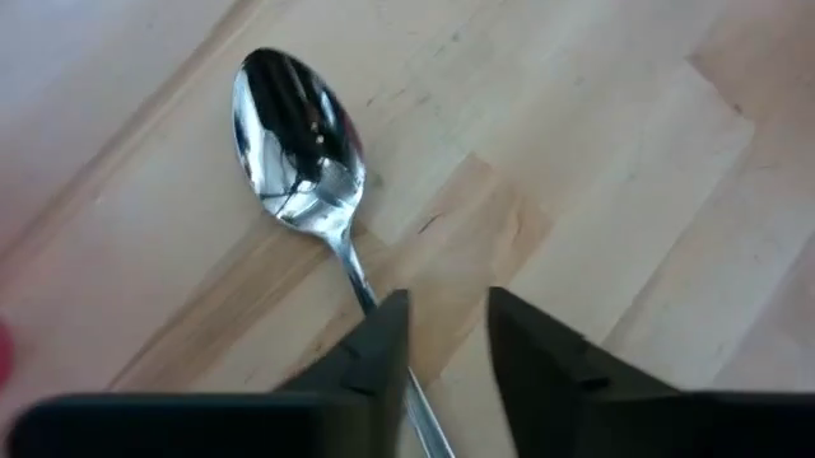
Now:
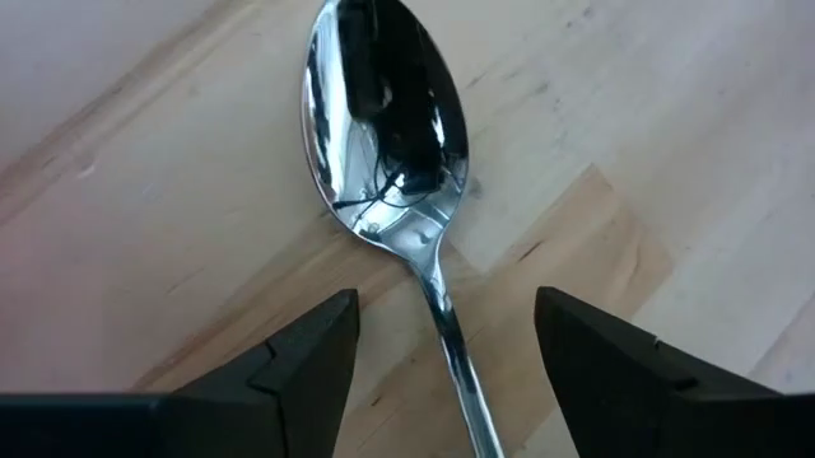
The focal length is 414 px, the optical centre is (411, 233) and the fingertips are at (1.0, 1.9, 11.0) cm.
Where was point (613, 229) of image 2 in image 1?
[495, 201]
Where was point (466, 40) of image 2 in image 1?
[361, 72]
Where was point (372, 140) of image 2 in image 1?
[281, 148]
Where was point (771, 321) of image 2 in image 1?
[640, 264]
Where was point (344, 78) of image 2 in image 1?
[256, 110]
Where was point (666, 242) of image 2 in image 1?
[542, 207]
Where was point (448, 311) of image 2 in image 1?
[364, 276]
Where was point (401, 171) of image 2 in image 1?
[307, 170]
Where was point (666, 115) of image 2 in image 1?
[531, 106]
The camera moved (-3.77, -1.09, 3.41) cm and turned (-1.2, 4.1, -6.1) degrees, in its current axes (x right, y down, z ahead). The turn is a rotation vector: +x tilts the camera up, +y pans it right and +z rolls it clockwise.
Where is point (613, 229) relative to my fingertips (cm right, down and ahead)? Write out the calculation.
In image 1: (495, 201)
Lens distortion: small
Corrected for the turn = (495, 201) rotated by (1.2, -4.1, 6.1) degrees = (468, 200)
Parallax in x = 468 − 613 = -145 px
Pixels from centre = 468 − 411 = 57 px
Depth = (focal length × move right − pixels from centre × move ahead) / parallax = (414 × (-3.77) − 57 × 3.41) / (-145) = (-1560.78 − 194.37) / (-145) = -1755.15 / (-145) = 12.1 cm
Right of the camera = (x − centre x) × depth / focal length = (613 − 411) × 12.1 / 414 = 5.9 cm
Down from the camera = (y − centre y) × depth / focal length = (229 − 233) × 12.1 / 414 = -0.1 cm
Offset = (right, down, depth) − fingertips = (5.9, -0.1, 12.1) − (1.0, 1.9, 11.0) = (4.9, -2.0, 1.1) cm
Between the fingers? no
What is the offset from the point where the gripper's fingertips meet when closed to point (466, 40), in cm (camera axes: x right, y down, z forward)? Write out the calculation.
In image 1: (361, 72)
Lens distortion: small
Corrected for the turn = (361, 72) rotated by (1.2, -4.1, 6.1) degrees = (348, 54)
Parallax in x = 348 − 466 = -118 px
Pixels from centre = 348 − 411 = -63 px
Depth = (focal length × move right − pixels from centre × move ahead) / parallax = (414 × (-3.77) − (-63) × 3.41) / (-118) = (-1560.78 − (-214.83)) / (-118) = -1345.95 / (-118) = 11.4 cm
Right of the camera = (x − centre x) × depth / focal length = (466 − 411) × 11.4 / 414 = 1.5 cm
Down from the camera = (y − centre y) × depth / focal length = (40 − 233) × 11.4 / 414 = -5.3 cm
Offset = (right, down, depth) − fingertips = (1.5, -5.3, 11.4) − (1.0, 1.9, 11.0) = (0.5, -7.2, 0.4) cm
Between the fingers? no
